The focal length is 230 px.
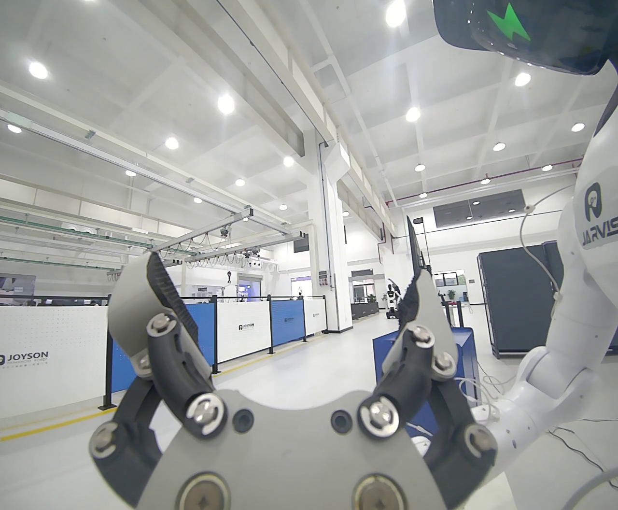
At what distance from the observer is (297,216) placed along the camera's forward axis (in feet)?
27.58

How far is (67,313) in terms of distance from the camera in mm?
2091

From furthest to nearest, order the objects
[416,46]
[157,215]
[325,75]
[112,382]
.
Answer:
[157,215] > [325,75] > [416,46] > [112,382]

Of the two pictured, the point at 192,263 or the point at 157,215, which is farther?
the point at 157,215

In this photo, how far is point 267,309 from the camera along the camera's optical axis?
475.3 centimetres

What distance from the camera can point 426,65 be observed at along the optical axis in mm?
4477

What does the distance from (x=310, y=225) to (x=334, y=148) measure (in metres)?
2.14

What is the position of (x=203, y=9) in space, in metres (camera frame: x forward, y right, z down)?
(3.510, -1.520, -4.143)

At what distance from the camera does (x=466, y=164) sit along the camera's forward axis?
23.551ft

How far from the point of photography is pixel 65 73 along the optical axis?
3.57m

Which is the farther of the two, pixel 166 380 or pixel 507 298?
pixel 507 298

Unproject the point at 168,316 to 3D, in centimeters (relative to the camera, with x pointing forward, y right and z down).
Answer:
(8.6, -4.8, 2.2)

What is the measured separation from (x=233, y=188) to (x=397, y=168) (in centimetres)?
538.0

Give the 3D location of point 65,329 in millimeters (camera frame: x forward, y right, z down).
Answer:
(2056, -2191, 673)

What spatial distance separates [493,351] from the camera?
3.20m

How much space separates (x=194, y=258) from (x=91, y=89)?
13.881 ft

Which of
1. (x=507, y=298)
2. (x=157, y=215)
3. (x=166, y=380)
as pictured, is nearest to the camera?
(x=166, y=380)

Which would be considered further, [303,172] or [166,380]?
[303,172]

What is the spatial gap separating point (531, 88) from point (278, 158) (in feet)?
19.74

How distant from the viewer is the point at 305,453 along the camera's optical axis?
0.05 meters

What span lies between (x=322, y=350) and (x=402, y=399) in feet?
15.69

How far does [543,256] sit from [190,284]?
23.682 ft

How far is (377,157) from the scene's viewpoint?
23.482 ft
